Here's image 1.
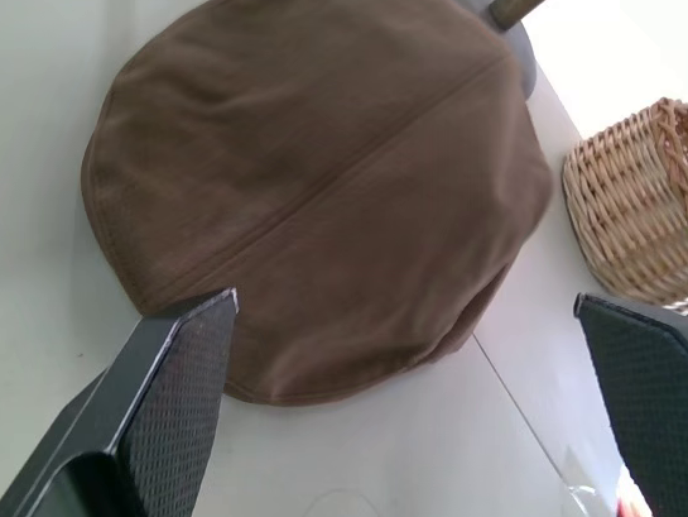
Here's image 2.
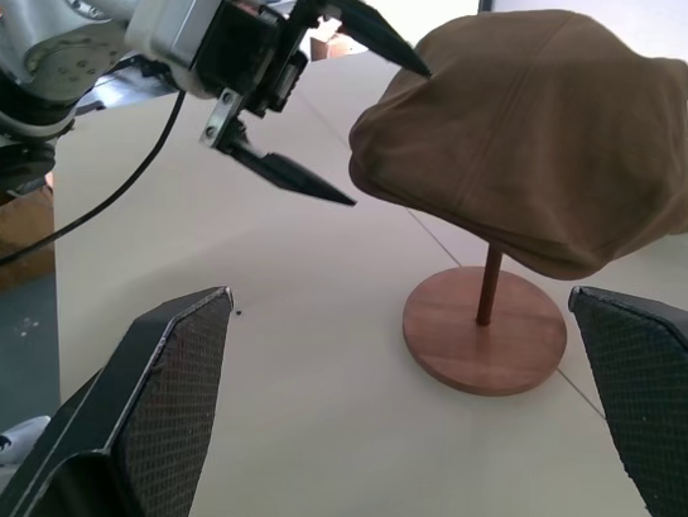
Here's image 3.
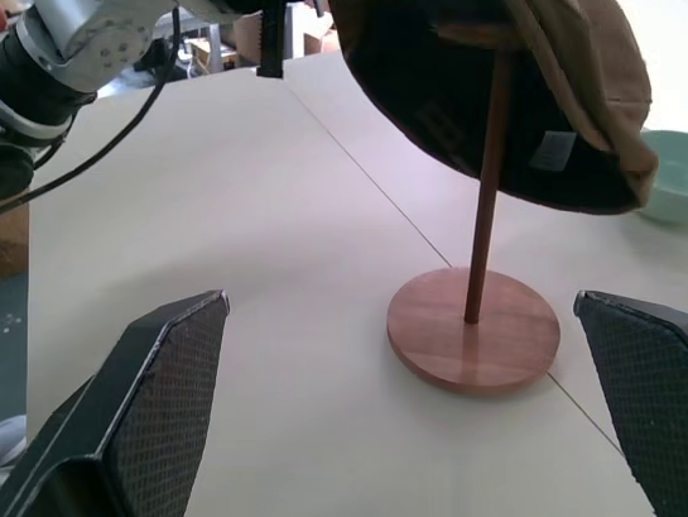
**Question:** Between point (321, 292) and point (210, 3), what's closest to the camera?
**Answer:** Point (210, 3).

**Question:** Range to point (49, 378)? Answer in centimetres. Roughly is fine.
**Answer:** 38 centimetres.

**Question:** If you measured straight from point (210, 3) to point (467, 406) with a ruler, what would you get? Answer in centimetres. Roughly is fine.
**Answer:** 30 centimetres.

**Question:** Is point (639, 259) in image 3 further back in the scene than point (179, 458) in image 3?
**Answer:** Yes.

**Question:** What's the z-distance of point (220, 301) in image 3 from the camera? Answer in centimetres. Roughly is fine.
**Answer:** 10 centimetres.

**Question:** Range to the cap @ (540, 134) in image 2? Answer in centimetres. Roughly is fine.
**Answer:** 27 centimetres.

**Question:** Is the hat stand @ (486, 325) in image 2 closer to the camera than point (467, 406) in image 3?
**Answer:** No.

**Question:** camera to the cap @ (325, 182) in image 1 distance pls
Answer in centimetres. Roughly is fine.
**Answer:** 19 centimetres.

